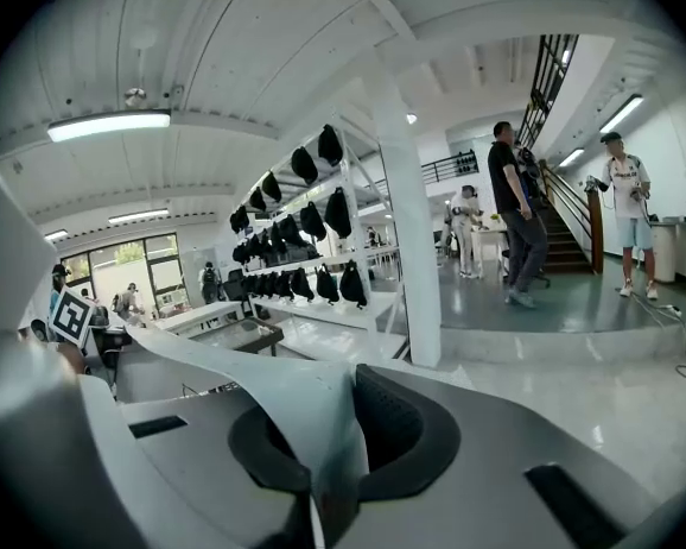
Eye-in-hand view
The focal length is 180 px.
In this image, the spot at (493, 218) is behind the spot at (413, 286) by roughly 107 centimetres.
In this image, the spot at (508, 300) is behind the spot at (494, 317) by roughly 21 centimetres.
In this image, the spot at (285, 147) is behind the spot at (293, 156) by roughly 109 centimetres.
